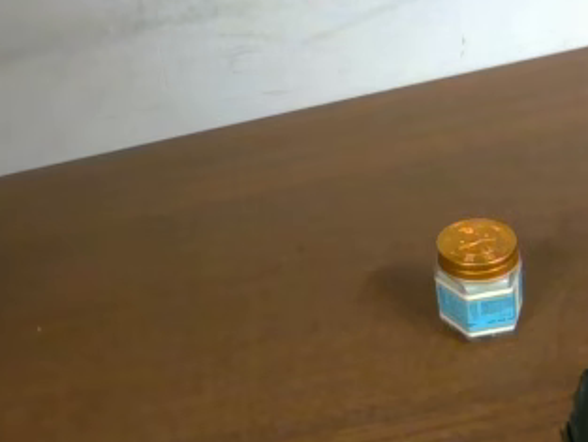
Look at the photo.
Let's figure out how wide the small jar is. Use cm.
approximately 4.1 cm

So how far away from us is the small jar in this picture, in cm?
approximately 30.2 cm

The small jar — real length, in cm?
approximately 6.1 cm

